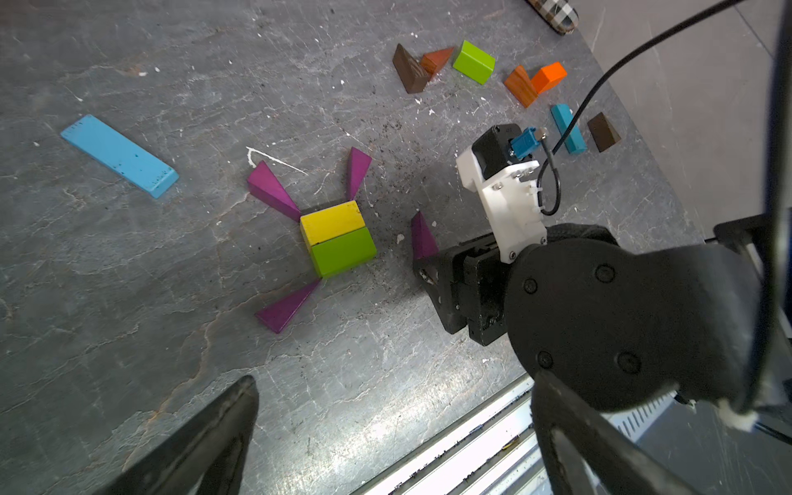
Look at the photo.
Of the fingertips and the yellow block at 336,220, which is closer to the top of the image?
The yellow block at 336,220
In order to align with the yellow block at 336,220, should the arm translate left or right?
Left
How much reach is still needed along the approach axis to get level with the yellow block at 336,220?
194 millimetres
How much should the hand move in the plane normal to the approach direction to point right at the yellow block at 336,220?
Left by 59 millimetres, then down by 25 millimetres
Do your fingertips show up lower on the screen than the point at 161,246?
Yes
